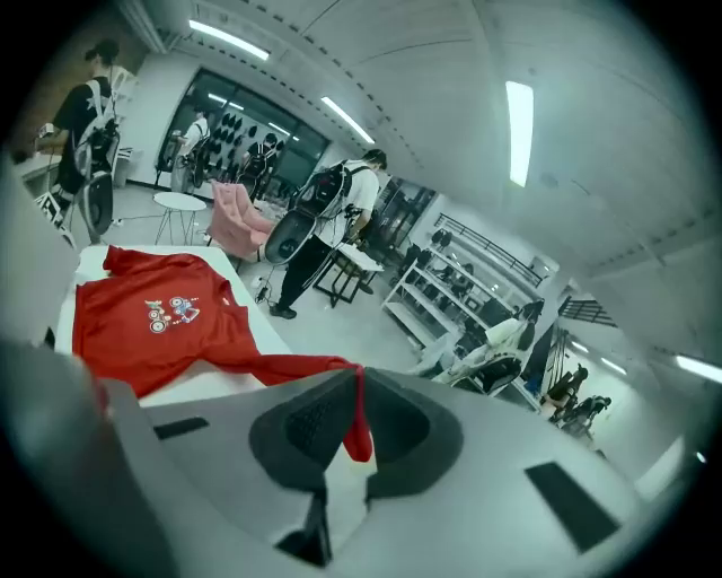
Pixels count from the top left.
(1) Guess how far the spot at pixel (258, 271) is from the lens.
a) 9.4 ft
b) 6.6 ft
Solution: b) 6.6 ft
(2) Which is nearer in depth, the spot at pixel (494, 230) or the spot at pixel (443, 156)?
a) the spot at pixel (443, 156)
b) the spot at pixel (494, 230)
Solution: a) the spot at pixel (443, 156)
(3) From the camera's point of view, is the spot at pixel (494, 152) or the spot at pixel (397, 142) farther away?
a) the spot at pixel (494, 152)
b) the spot at pixel (397, 142)
Solution: b) the spot at pixel (397, 142)
(4) Of the spot at pixel (241, 322) and the spot at pixel (309, 272), which has the smaller depth?
a) the spot at pixel (241, 322)
b) the spot at pixel (309, 272)
Solution: a) the spot at pixel (241, 322)
